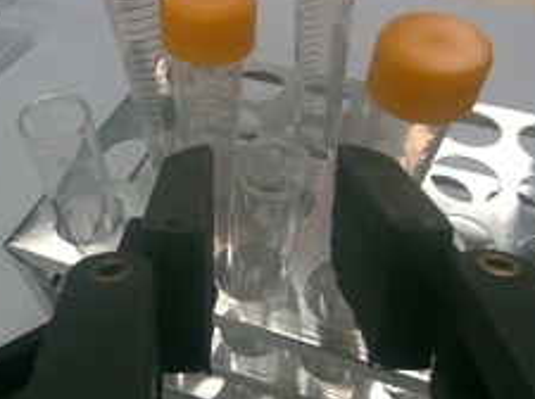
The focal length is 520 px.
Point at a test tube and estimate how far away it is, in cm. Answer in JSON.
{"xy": [431, 58], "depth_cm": 8.9}
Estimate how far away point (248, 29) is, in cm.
10.9
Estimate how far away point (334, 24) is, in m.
0.145
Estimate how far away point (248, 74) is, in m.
0.186
